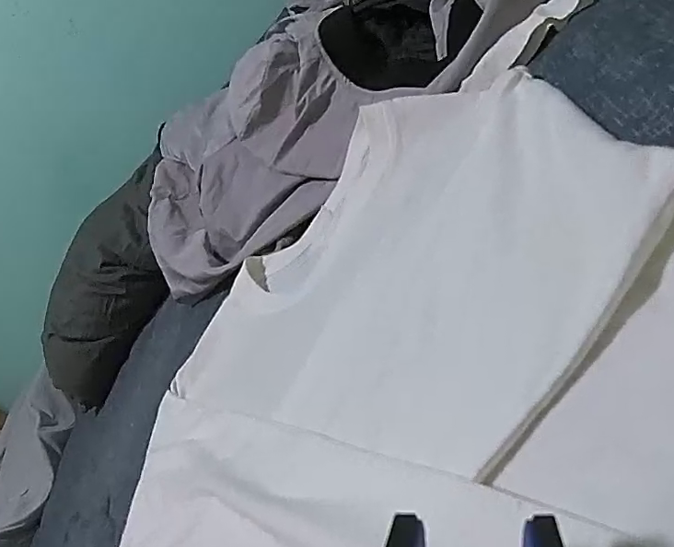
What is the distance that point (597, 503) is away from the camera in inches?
4.90

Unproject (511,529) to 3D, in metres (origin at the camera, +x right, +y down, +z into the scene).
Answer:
(0.047, 0.071, 0.141)

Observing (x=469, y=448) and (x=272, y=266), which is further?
(x=272, y=266)

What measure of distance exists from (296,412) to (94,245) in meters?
0.867

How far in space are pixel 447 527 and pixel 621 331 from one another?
82 millimetres

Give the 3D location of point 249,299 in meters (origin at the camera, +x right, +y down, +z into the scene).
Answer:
(-0.076, 0.021, 0.494)

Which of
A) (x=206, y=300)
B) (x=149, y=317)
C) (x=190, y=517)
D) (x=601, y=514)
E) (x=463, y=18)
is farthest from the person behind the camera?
(x=149, y=317)

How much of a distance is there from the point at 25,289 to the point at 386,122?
1.438m

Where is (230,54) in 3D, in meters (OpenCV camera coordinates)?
(-0.235, -0.453, 1.102)

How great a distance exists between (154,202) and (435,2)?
562 millimetres

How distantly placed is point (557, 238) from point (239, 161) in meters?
0.491

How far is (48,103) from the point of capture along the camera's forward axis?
1176 millimetres

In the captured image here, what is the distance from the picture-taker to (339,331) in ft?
1.031

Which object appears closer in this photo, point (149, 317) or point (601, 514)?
point (601, 514)

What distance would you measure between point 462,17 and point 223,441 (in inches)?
15.50

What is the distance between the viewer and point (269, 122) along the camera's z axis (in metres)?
0.604

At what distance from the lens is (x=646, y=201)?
168mm

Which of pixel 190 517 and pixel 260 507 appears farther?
pixel 190 517

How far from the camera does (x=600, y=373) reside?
0.493 ft

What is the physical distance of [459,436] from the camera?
0.597 ft

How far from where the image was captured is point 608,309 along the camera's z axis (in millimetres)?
159

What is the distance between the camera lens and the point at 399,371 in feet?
0.785

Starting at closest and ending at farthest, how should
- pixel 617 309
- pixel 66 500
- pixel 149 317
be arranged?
pixel 617 309 < pixel 66 500 < pixel 149 317
